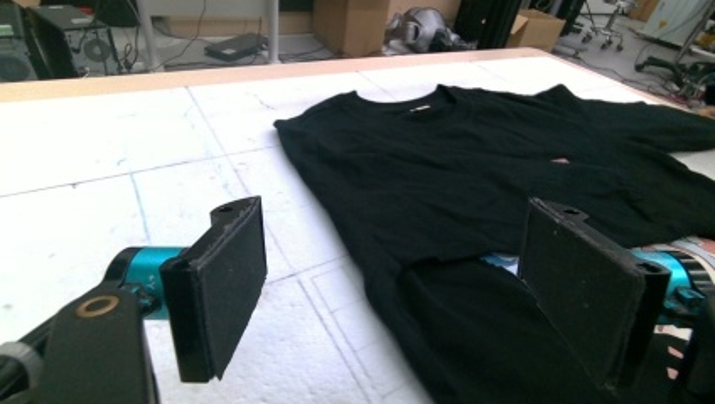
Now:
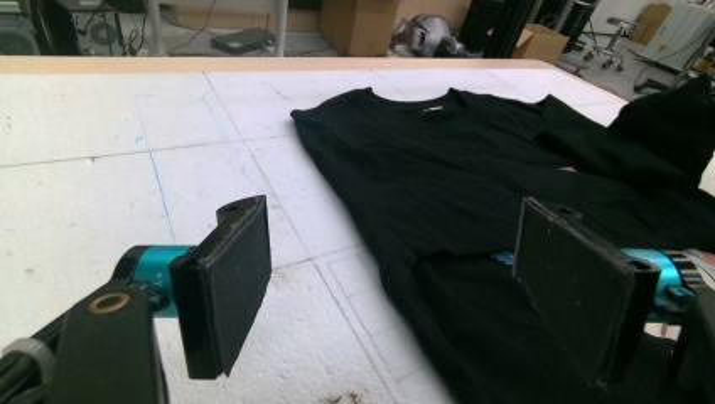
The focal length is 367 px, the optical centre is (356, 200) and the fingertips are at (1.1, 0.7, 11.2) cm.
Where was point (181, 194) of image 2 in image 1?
[162, 216]
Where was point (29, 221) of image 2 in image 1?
[9, 254]
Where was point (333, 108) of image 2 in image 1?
[317, 115]
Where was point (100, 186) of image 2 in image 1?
[80, 212]
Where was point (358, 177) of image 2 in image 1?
[342, 186]
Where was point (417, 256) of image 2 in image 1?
[402, 265]
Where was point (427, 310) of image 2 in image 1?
[412, 321]
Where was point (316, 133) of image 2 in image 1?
[300, 142]
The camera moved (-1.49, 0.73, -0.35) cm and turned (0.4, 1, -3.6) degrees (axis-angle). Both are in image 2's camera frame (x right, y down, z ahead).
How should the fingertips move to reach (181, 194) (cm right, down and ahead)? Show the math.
In image 1: (162, 216)
Lens distortion: small
Corrected for the turn = (162, 216) rotated by (-0.4, -1, 3.6) degrees = (153, 206)
Parallax in x = 153 - 181 = -28 px
Pixels from centre = 153 - 356 = -203 px
Depth = (focal length * move right - pixels from centre * move ahead) / parallax = (367 * (-1.49) - (-203) * (-0.35)) / (-28) = (-546.83 - 71.05) / (-28) = -617.88 / (-28) = 22.1 cm
Right of the camera = (x - centre x) * depth / focal length = (181 - 356) * 22.1 / 367 = -10.5 cm
Down from the camera = (y - centre y) * depth / focal length = (194 - 200) * 22.1 / 367 = -0.4 cm
Offset = (right, down, depth) - fingertips = (-10.5, -0.4, 22.1) - (1.1, 0.7, 11.2) = (-11.6, -1.1, 10.9) cm
Between the fingers? no
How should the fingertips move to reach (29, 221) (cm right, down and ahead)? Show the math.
In image 1: (9, 254)
Lens distortion: small
Corrected for the turn = (9, 254) rotated by (-0.4, -1, 3.6) degrees = (-6, 235)
Parallax in x = -6 - 29 = -35 px
Pixels from centre = -6 - 356 = -362 px
Depth = (focal length * move right - pixels from centre * move ahead) / parallax = (367 * (-1.49) - (-362) * (-0.35)) / (-35) = (-546.83 - 126.7) / (-35) = -673.53 / (-35) = 19.2 cm
Right of the camera ≈ -17.3 cm
Down from the camera ≈ 1.1 cm
Offset = (right, down, depth) - fingertips = (-17.3, 1.1, 19.2) - (1.1, 0.7, 11.2) = (-18.4, 0.4, 8.0) cm
Between the fingers? no
